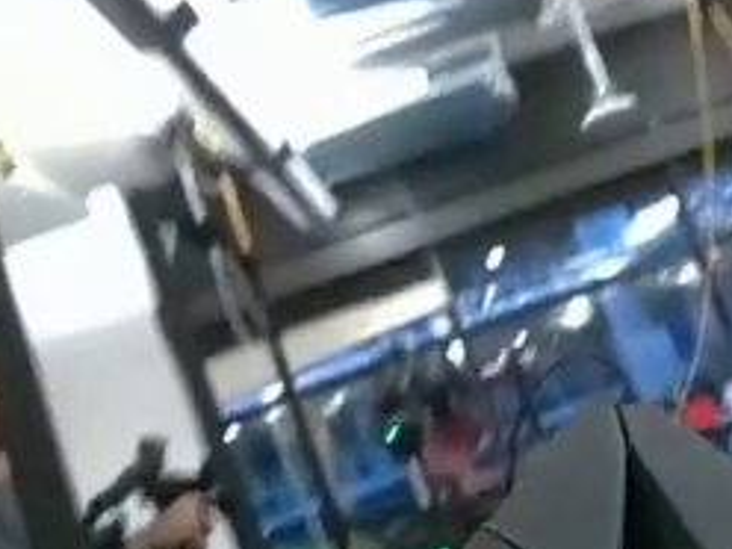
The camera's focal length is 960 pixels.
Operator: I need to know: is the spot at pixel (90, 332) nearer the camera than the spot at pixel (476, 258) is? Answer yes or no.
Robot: Yes.
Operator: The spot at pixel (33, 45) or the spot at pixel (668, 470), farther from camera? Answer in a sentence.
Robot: The spot at pixel (33, 45) is the farther one.
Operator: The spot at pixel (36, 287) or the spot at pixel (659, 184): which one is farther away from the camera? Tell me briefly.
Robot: Farther: the spot at pixel (659, 184)
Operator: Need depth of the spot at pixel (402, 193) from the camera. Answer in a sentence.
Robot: It's roughly 15.1 feet from the lens.
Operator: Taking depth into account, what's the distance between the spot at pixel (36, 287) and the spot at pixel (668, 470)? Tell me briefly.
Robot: Straight line: 11.1 feet.
